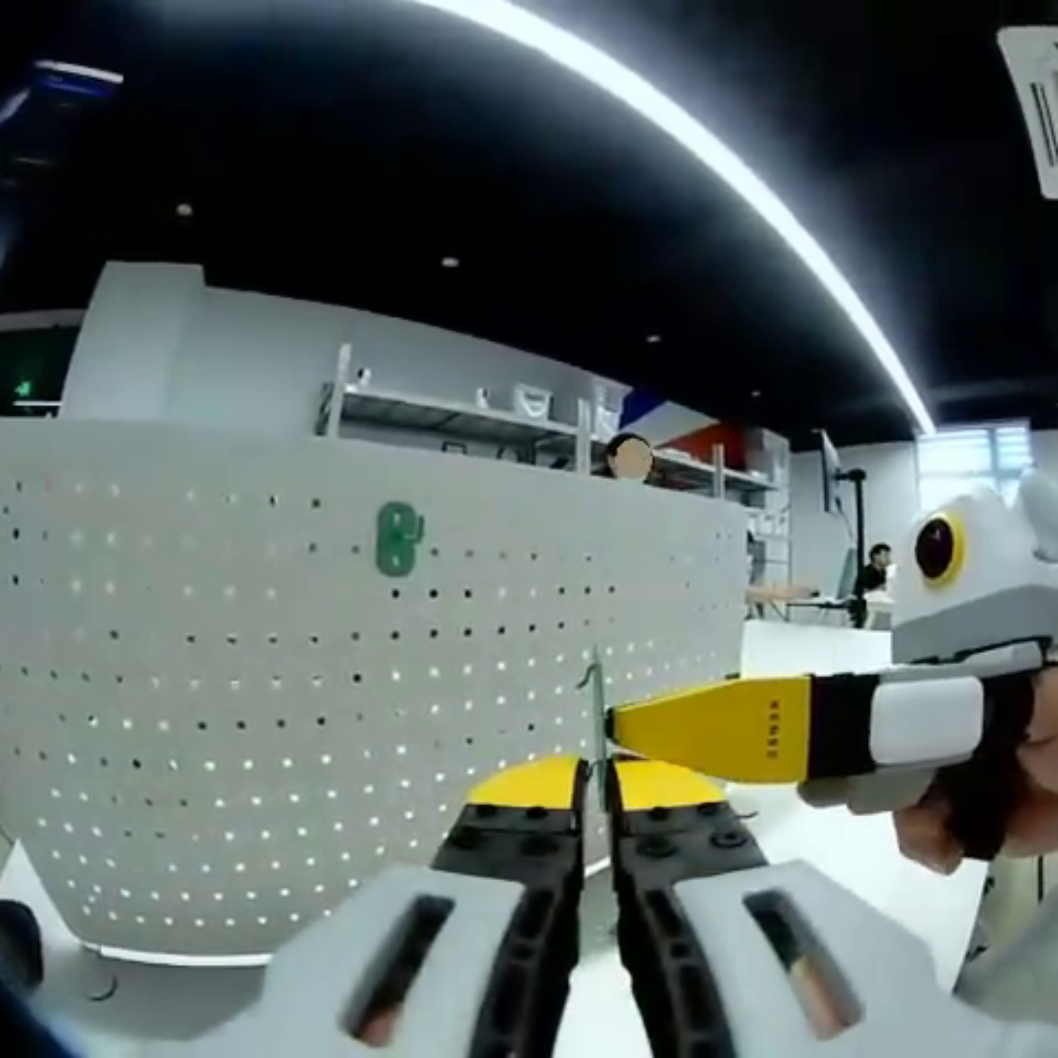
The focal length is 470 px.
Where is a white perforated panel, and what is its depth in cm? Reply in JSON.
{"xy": [316, 706], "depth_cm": 22.8}
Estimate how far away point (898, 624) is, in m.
0.158
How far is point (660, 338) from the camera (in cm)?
331.7
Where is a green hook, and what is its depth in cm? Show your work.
Position in the image: (397, 536)
Edges: (397, 577), (402, 504)
Size in pixels = √((402 − 397)² + (577 − 504)²) = 73 px
Physical size ≈ 4.4 cm
Depth = focal length × physical size / size in pixels = 470 × 4.4 / 73 = 28.3 cm
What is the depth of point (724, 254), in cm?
234.8
